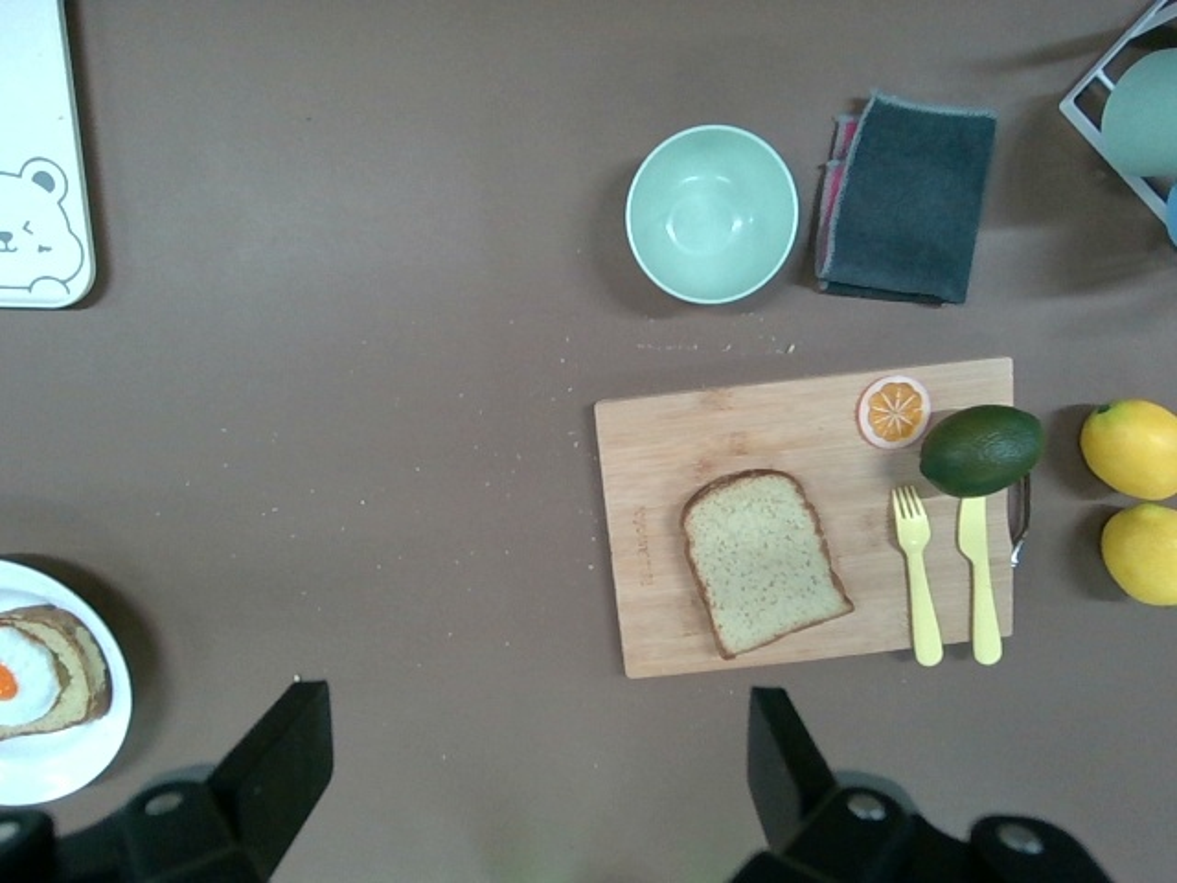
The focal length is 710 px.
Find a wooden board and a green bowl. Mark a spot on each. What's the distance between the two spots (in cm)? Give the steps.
Wooden board: pixel (664, 446), depth ≈ 56.7 cm
Green bowl: pixel (712, 194), depth ≈ 52.8 cm
Offset in the image plane ≈ 19.0 cm
Depth offset = 56.7 - 52.8 = 3.9 cm
Distance = √(offset in the image plane² + depth offset²) = √(19.0² + 3.9²) = 19.4 cm
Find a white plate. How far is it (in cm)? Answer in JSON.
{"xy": [43, 768], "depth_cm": 61.6}
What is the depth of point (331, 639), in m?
0.614
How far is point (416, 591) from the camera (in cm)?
60.4
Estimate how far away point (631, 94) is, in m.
0.530
